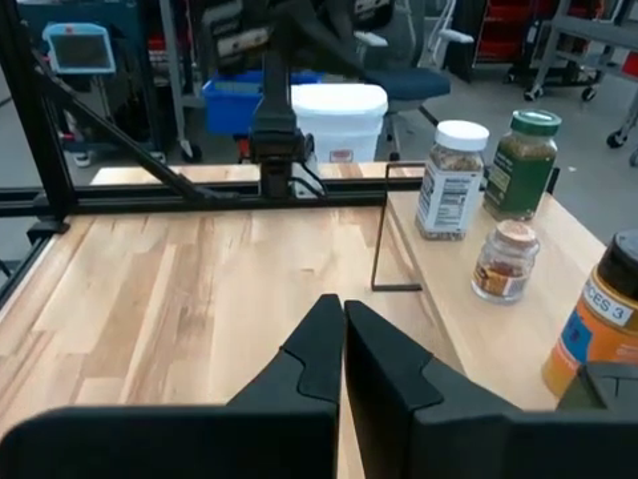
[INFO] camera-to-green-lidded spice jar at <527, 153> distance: 42 cm
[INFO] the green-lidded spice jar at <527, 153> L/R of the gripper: right
